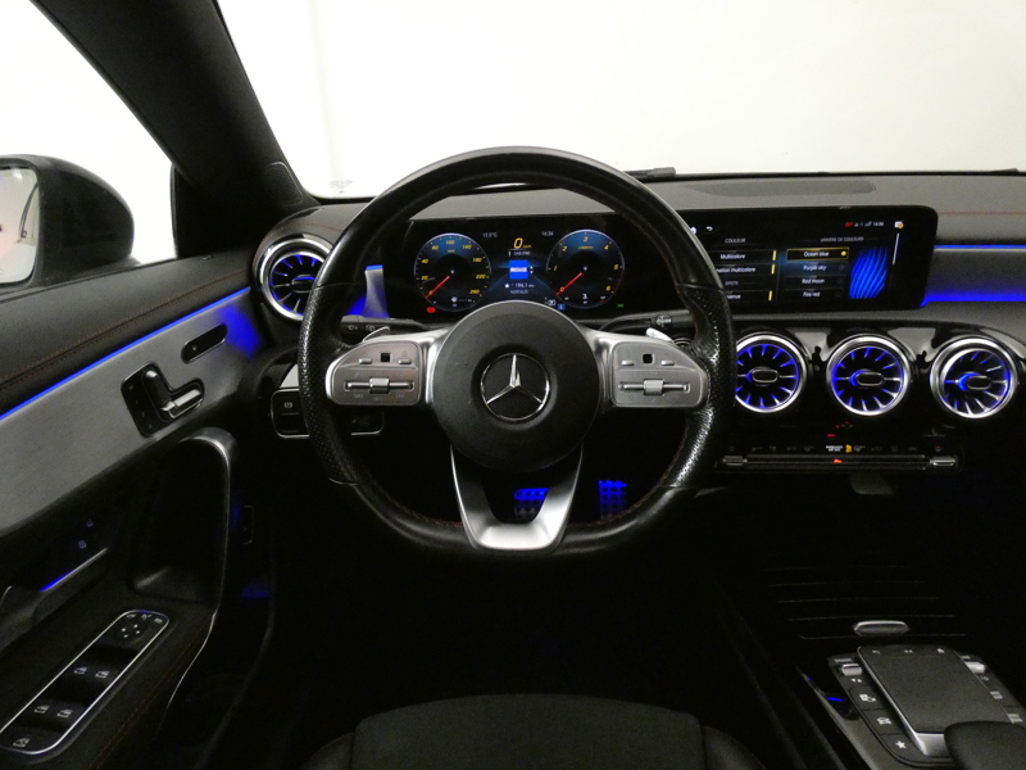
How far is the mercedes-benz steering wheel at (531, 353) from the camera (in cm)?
52.6
